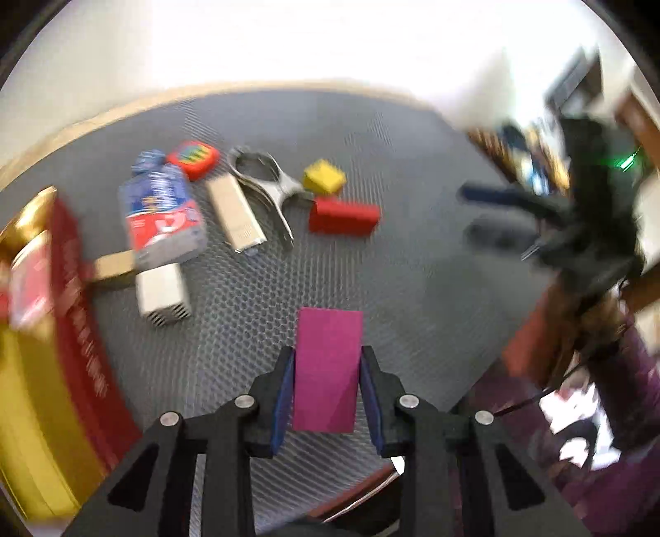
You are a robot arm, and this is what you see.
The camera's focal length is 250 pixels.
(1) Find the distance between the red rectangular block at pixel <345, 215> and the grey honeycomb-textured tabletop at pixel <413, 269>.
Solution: Close to 0.097 meters.
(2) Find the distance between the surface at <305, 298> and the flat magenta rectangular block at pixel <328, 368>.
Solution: Close to 0.110 meters.
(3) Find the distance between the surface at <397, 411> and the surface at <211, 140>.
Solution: Close to 0.346 meters.
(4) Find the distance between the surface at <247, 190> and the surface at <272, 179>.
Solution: Close to 0.033 meters.
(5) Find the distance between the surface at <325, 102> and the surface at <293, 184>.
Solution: Close to 0.263 meters.
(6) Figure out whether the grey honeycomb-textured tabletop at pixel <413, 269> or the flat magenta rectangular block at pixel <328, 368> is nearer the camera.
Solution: I'd say the flat magenta rectangular block.
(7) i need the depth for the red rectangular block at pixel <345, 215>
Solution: Looks like 0.237 meters.
